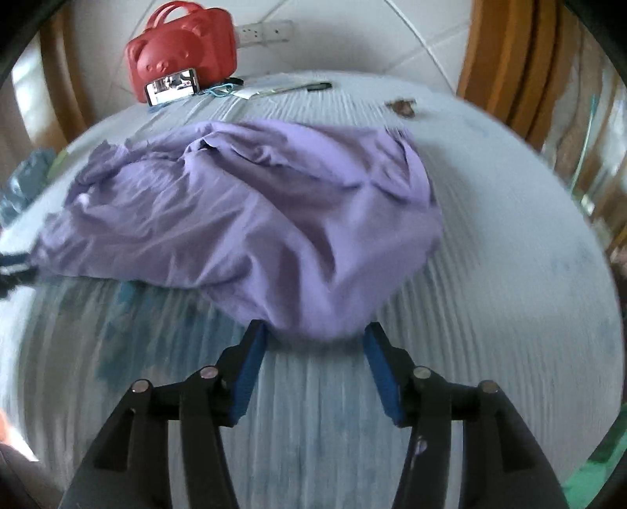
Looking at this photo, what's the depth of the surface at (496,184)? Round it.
I'd estimate 22 cm.

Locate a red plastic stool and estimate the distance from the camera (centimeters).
This image doesn't seem to have a red plastic stool in it.

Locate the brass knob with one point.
There isn't a brass knob in this view.

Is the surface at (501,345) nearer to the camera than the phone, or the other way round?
The surface at (501,345) is nearer the lens.

